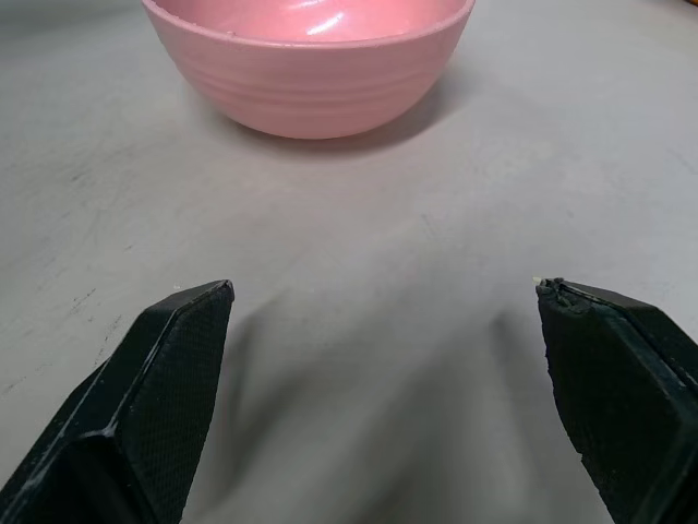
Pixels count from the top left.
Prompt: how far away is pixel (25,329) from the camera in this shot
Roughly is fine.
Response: It's about 0.12 meters away.

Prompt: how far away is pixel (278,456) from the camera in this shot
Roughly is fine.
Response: It's about 0.10 meters away.

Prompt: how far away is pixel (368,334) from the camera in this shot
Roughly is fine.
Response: It's about 0.12 meters away.

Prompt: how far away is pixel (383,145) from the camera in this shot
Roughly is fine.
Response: It's about 0.18 meters away.

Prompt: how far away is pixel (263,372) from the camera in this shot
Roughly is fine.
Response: It's about 0.11 meters away.

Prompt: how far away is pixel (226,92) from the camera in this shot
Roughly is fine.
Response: It's about 0.15 meters away.

